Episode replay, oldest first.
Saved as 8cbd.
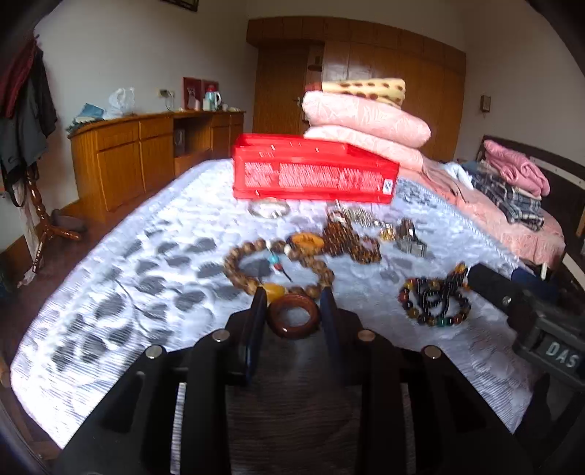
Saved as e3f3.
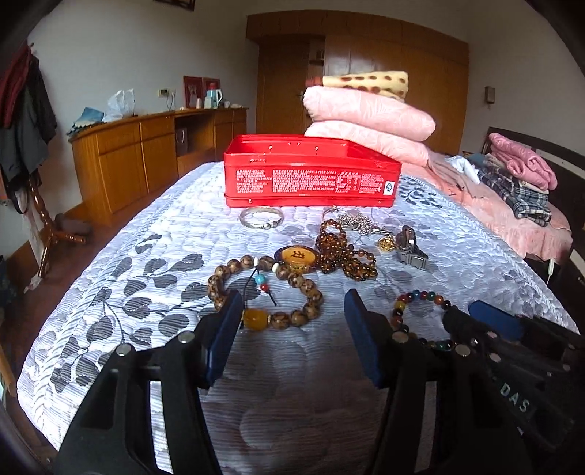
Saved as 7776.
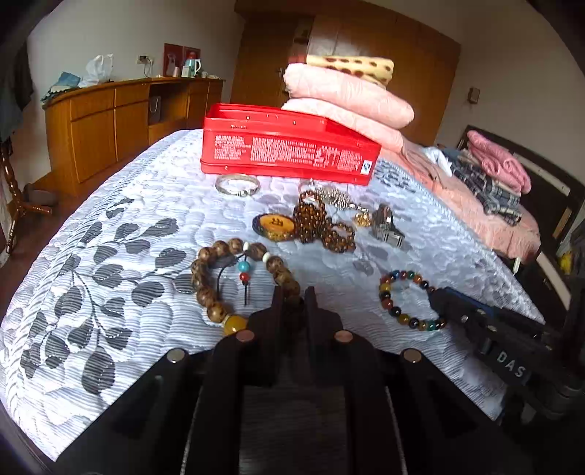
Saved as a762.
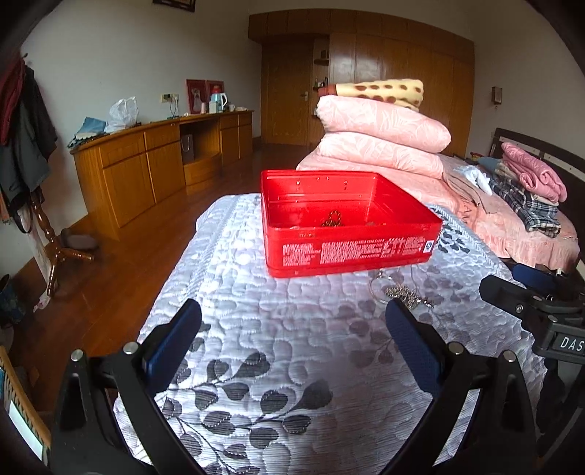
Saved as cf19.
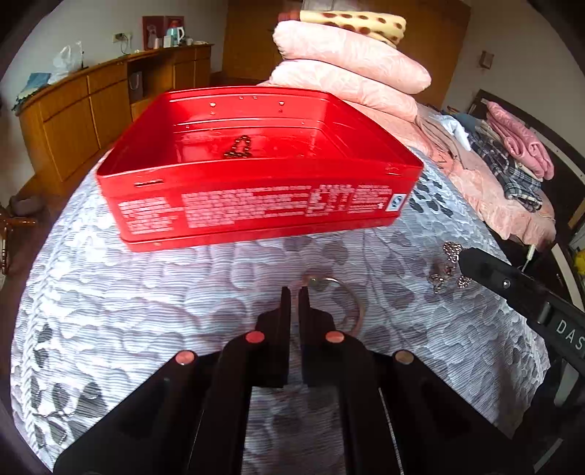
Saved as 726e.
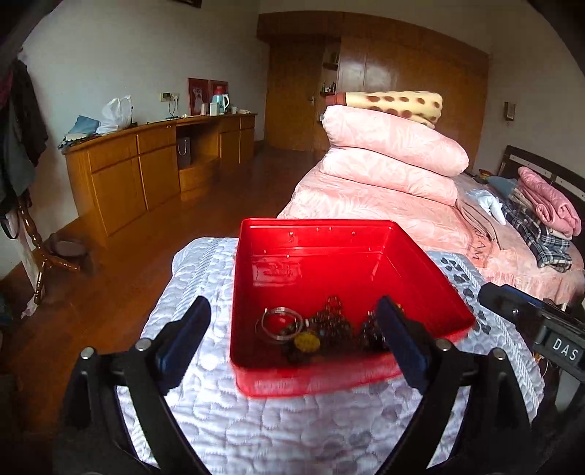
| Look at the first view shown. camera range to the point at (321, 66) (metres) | 2.726 |
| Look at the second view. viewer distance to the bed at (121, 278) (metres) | 0.149 |
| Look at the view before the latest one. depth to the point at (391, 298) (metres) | 0.151 |
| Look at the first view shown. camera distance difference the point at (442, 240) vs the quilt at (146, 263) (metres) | 0.093 |
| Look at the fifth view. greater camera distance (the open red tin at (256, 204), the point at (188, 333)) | open red tin at (256, 204) |
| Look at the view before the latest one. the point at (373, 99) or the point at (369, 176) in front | point at (369, 176) |
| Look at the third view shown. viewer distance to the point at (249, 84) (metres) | 3.272 |
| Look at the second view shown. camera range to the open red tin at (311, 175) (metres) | 0.270 |
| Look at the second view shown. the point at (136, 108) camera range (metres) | 1.422 |
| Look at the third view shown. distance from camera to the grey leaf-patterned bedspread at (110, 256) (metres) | 0.121 |
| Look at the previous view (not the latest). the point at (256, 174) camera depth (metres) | 0.123 |
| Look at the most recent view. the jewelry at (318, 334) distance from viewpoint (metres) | 0.230 |
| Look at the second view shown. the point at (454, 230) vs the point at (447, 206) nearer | point at (454, 230) |
